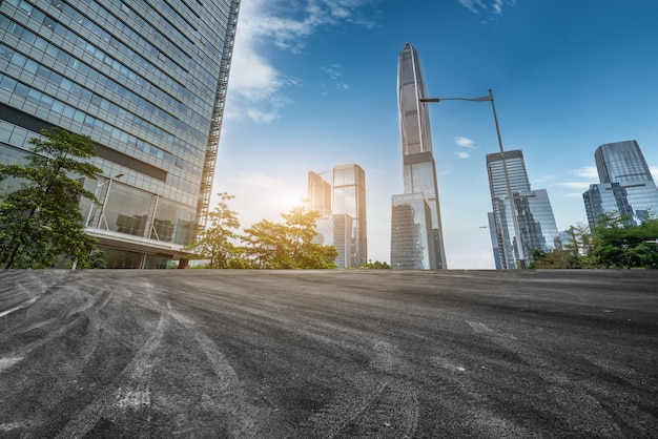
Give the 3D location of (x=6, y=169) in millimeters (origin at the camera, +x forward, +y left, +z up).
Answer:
(16703, 19534, 3027)

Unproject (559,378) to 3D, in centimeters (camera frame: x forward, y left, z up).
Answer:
(221, -185, -127)

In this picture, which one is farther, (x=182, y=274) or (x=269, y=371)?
(x=182, y=274)

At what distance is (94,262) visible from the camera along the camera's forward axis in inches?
910

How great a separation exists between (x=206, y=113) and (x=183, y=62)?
33.1ft

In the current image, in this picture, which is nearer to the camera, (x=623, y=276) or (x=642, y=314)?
(x=642, y=314)

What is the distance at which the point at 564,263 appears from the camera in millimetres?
45250

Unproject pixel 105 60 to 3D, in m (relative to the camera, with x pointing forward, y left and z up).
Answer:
(42.72, 34.64, 24.69)

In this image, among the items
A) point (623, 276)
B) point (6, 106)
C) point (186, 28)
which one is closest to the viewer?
point (623, 276)

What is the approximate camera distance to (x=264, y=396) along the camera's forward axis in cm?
204

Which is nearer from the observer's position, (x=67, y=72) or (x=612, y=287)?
(x=612, y=287)

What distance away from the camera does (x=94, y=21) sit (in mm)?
41844

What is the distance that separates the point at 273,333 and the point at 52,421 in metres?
2.08

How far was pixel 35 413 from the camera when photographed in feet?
6.19

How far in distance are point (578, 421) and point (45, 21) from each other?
5884 cm

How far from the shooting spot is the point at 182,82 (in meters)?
54.7

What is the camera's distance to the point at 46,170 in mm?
17828

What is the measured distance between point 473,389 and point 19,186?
45050 millimetres

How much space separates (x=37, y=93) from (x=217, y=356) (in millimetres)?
50425

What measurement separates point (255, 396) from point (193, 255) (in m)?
28.7

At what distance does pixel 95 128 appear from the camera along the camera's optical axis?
131 ft

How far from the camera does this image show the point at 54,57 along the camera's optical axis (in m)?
36.7

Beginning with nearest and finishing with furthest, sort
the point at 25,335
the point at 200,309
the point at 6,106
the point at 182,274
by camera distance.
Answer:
1. the point at 25,335
2. the point at 200,309
3. the point at 182,274
4. the point at 6,106
